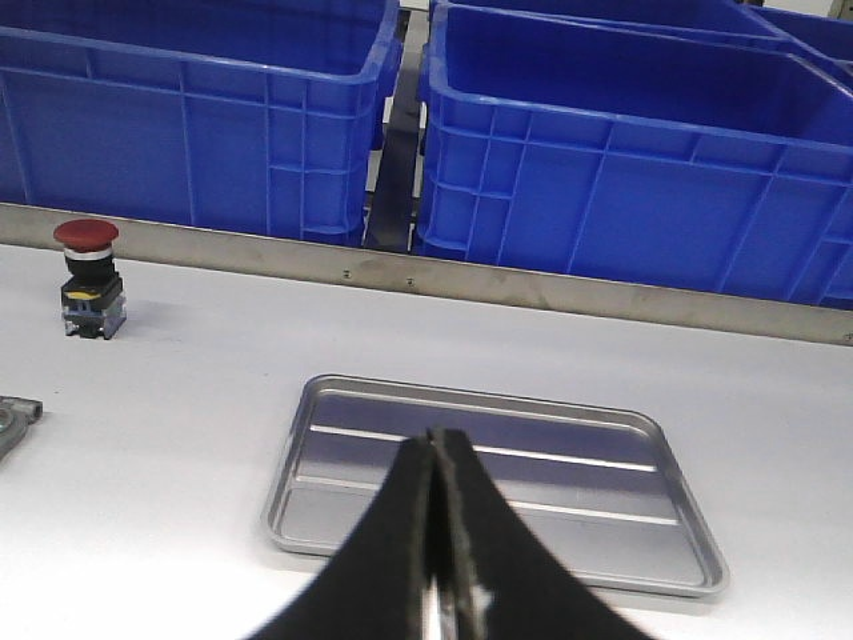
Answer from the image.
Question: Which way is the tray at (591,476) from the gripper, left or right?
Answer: Right.

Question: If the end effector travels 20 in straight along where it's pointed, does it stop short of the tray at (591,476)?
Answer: No.

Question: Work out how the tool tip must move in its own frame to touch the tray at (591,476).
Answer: Right by 3.8 in / down by 6.5 in / forward by 9.3 in.

